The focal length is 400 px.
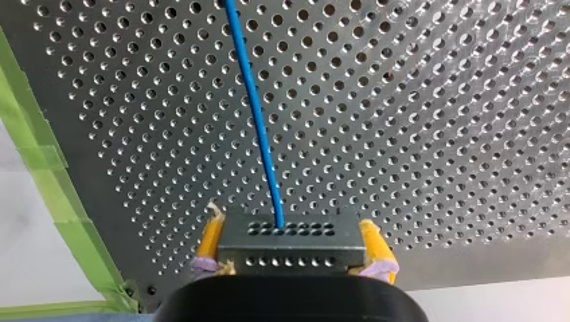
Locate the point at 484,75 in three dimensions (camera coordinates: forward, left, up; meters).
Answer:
(0.329, -0.160, 0.078)

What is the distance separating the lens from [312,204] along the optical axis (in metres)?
0.412

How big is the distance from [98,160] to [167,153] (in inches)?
2.72

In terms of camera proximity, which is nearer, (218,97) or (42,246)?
(218,97)

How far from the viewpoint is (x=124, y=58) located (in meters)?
0.336

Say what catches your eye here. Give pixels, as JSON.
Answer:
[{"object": "connector", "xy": [289, 244]}]

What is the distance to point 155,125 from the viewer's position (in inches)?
14.65

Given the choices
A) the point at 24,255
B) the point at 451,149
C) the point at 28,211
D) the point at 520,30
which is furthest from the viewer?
the point at 24,255

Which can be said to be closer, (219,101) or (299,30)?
(299,30)

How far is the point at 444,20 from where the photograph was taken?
1.011ft

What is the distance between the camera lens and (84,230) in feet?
1.452

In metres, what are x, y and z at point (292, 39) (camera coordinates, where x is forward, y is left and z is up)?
(0.321, -0.005, 0.105)

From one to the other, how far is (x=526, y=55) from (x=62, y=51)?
37.4 cm

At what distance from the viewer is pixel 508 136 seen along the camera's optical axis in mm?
356

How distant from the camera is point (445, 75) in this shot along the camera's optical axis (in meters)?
0.331

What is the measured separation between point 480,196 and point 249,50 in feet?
0.844

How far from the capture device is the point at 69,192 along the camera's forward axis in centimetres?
41.6

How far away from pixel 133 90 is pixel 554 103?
356 millimetres
